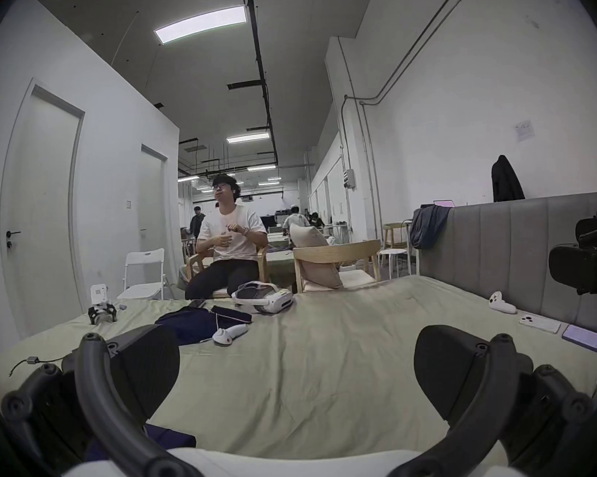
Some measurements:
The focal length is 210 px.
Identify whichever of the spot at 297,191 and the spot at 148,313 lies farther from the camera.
The spot at 297,191

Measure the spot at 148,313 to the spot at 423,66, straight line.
3.90 meters

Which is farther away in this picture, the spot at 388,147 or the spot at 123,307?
The spot at 388,147

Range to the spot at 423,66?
1.90 meters

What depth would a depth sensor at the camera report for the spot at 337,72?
3.75 meters

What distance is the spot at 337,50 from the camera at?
3.52 meters

